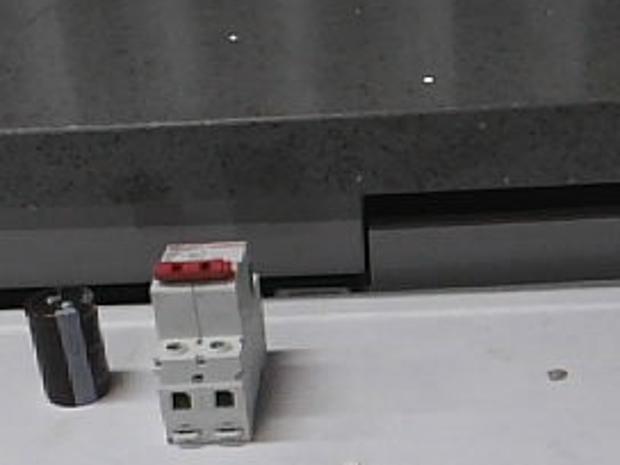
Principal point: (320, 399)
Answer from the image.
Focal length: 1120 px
> What is the camera-relative position of the dark cylinder, in centimeters, with the axes x right, y down, z forward?
(-11.1, -3.7, 48.2)
> In the camera's frame, with x right, y down, z forward, what is the (x, y, z) position of the white breaker in centimeters?
(-4.7, -4.4, 44.6)
